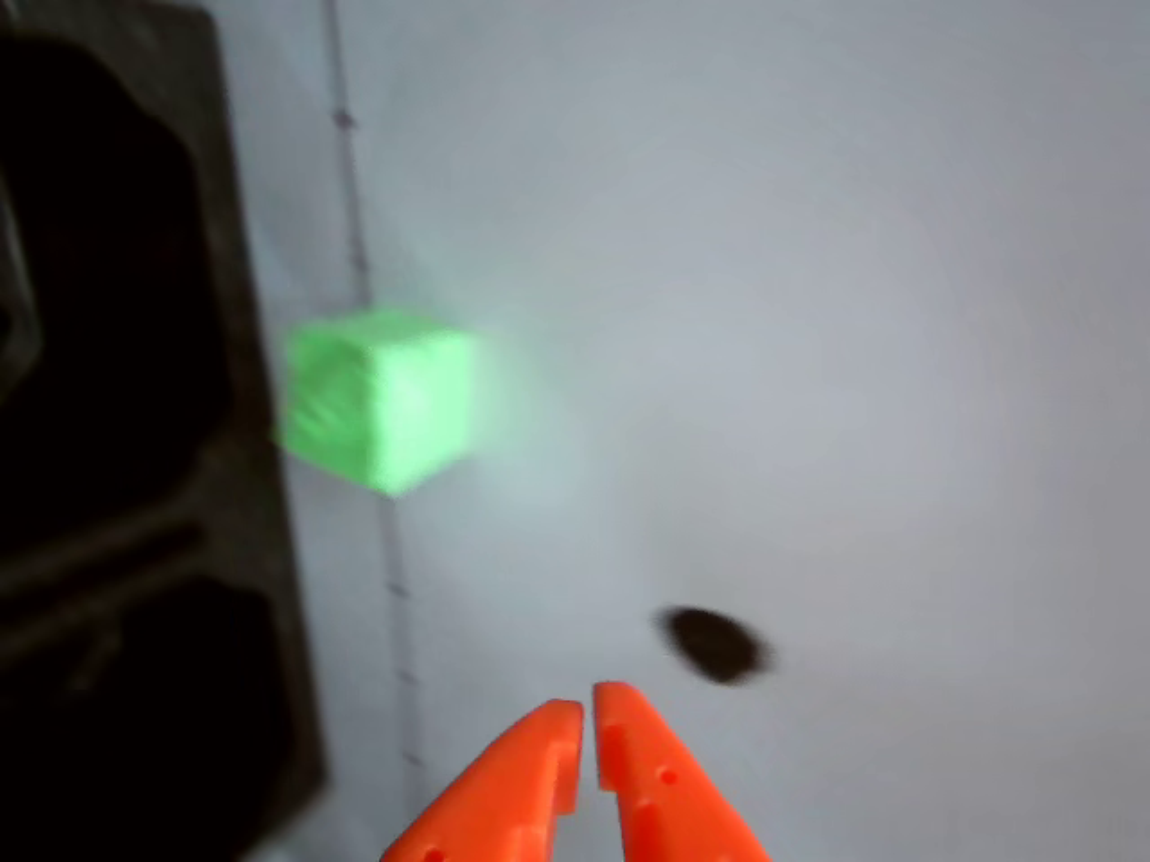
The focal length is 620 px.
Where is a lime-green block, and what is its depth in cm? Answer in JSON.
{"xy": [378, 378], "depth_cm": 13.1}
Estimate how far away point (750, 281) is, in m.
0.122
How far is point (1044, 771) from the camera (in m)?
0.121
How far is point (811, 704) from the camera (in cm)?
14.1
